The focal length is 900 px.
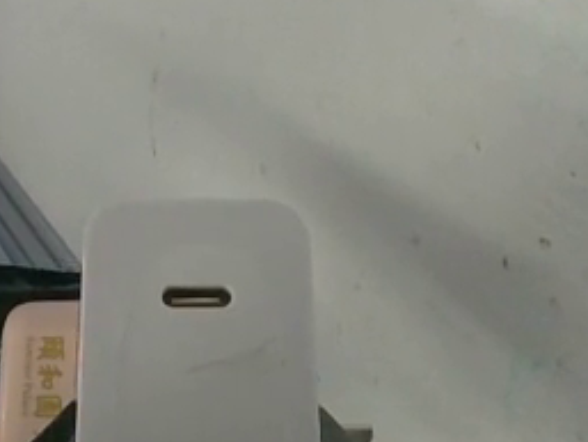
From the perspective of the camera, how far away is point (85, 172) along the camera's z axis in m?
0.513

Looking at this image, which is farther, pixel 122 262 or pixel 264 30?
pixel 264 30

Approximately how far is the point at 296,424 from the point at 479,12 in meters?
0.164

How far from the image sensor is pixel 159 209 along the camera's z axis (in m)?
0.121

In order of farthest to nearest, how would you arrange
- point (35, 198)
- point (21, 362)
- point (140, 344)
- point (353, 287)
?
1. point (35, 198)
2. point (353, 287)
3. point (21, 362)
4. point (140, 344)

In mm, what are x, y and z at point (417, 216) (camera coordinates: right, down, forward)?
(37, -1, 278)

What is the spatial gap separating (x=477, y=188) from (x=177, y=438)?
165mm

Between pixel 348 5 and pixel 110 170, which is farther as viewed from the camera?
pixel 110 170

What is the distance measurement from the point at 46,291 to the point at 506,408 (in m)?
0.144

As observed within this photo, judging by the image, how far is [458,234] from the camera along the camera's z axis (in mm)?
265

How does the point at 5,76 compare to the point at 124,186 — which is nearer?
the point at 124,186

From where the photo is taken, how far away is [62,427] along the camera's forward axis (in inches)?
4.78

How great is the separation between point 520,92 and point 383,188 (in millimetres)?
64

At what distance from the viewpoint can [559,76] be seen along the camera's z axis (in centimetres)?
22.7

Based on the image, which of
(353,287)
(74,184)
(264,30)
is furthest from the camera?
(74,184)

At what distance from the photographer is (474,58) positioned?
0.250 m

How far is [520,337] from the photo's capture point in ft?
0.822

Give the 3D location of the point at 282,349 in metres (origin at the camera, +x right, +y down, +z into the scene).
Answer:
(-0.002, 0.016, 0.115)

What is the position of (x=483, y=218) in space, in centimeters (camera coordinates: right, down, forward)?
(5.2, 0.0, 25.6)

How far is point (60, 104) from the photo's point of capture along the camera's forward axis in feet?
1.727

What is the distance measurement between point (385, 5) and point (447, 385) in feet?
0.379

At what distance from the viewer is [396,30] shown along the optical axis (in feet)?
0.898

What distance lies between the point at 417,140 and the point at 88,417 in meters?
0.182
